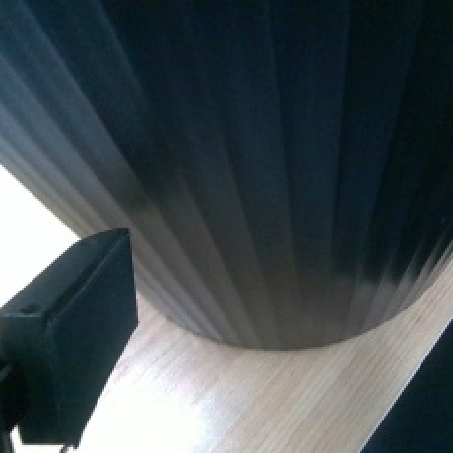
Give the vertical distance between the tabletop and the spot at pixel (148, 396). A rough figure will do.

about 0 millimetres

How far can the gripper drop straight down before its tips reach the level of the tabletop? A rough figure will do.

about 92 millimetres

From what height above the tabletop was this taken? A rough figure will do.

about 191 millimetres

